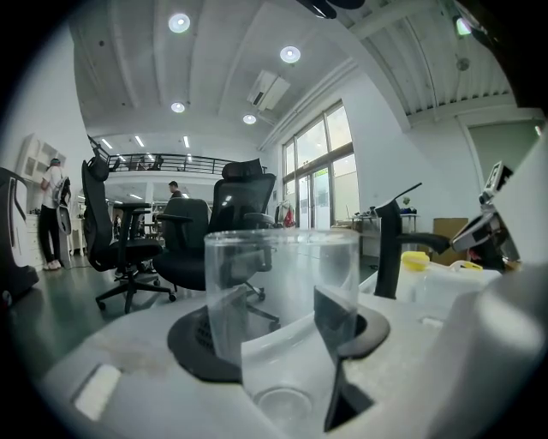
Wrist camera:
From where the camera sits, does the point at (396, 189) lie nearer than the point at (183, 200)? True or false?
False
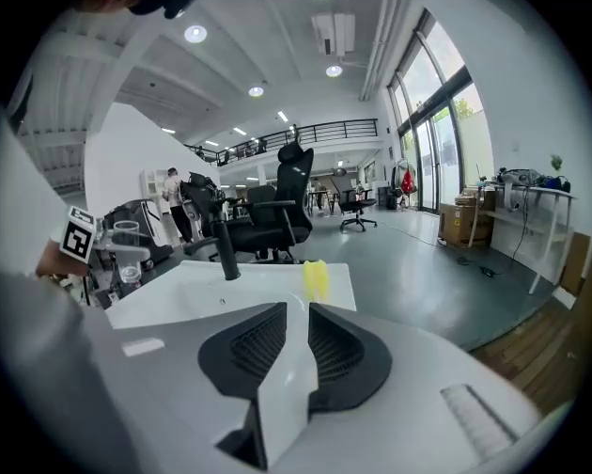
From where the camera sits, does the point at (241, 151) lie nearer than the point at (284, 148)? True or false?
False
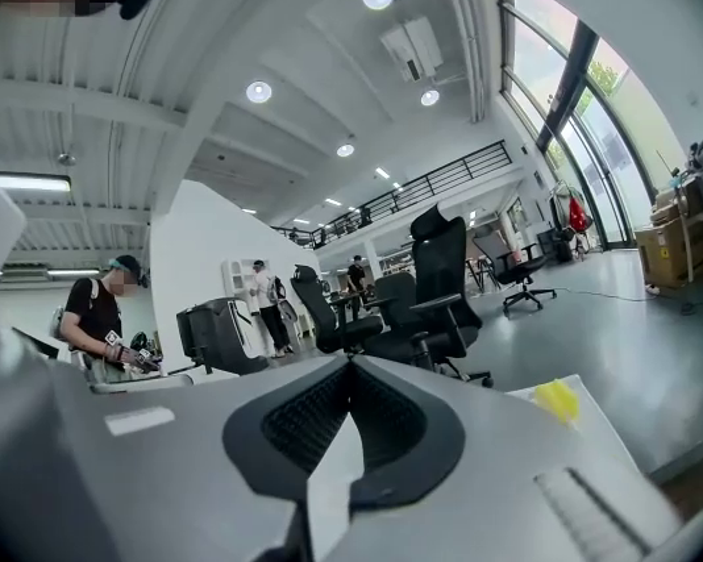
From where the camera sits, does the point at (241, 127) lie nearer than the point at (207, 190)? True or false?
False
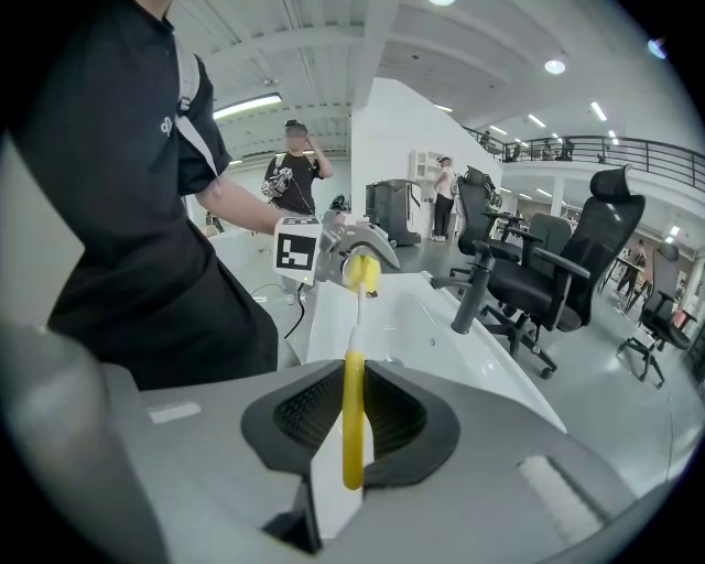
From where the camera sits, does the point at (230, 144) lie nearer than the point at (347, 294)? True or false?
False
